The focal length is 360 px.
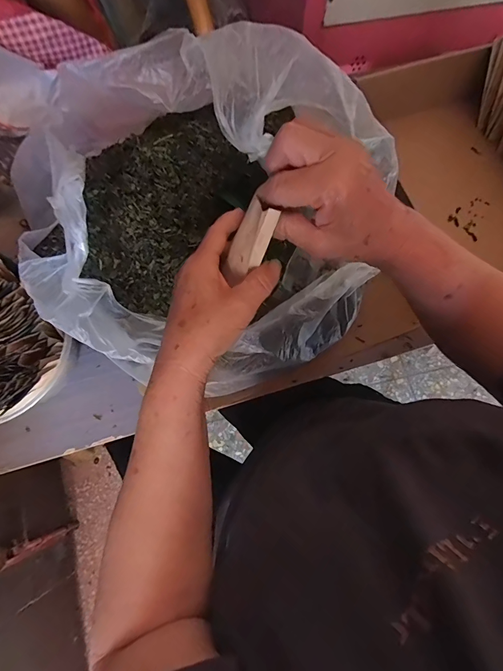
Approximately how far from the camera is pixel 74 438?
0.412 m

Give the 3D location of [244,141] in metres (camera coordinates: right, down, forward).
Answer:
(-0.006, -0.174, 0.319)

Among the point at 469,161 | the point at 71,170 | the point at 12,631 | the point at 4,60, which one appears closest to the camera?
the point at 71,170

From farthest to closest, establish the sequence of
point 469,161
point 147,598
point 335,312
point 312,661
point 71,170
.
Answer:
1. point 469,161
2. point 335,312
3. point 71,170
4. point 147,598
5. point 312,661

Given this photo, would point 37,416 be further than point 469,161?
No

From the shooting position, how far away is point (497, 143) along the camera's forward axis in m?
0.525

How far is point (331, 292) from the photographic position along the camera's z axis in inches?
14.03

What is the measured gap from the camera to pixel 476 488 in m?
0.183

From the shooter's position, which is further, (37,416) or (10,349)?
(37,416)

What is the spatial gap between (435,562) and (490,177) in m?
0.553

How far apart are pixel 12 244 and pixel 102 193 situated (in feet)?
0.784

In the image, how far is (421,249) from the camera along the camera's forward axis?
26.5 cm

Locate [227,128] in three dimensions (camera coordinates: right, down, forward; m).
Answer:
(-0.021, -0.181, 0.310)

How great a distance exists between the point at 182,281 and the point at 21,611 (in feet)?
2.360

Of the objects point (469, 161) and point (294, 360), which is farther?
point (469, 161)

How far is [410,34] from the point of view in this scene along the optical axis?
0.557m

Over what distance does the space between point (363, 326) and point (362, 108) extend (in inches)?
9.19

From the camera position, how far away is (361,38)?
552 millimetres

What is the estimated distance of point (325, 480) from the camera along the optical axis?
0.240 meters

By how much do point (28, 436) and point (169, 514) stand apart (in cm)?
26.4

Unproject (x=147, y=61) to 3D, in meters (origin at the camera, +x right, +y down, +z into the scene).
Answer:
(-0.101, -0.266, 0.346)

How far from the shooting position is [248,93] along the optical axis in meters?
0.294

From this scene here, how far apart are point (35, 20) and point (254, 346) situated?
47.5 cm
